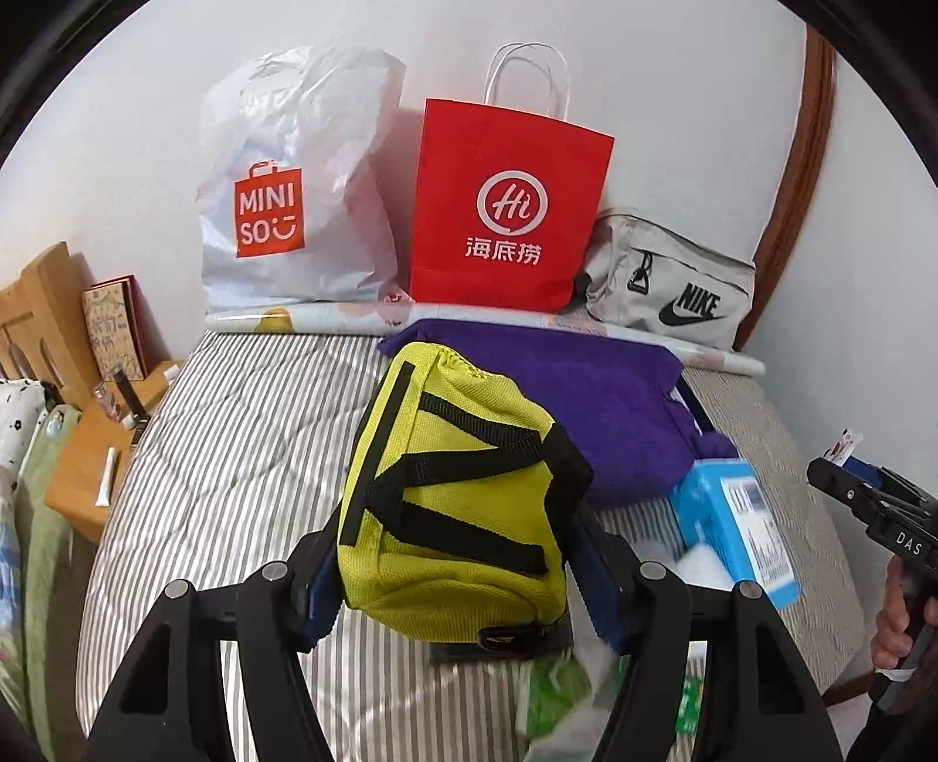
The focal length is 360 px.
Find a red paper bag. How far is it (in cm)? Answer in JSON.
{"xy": [503, 206], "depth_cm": 37.8}
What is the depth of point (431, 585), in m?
0.081
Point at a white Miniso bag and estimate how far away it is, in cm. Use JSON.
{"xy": [288, 194], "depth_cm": 28.5}
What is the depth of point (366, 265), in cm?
38.5
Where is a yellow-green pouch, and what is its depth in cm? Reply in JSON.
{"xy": [446, 499], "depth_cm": 9.8}
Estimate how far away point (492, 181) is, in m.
0.354
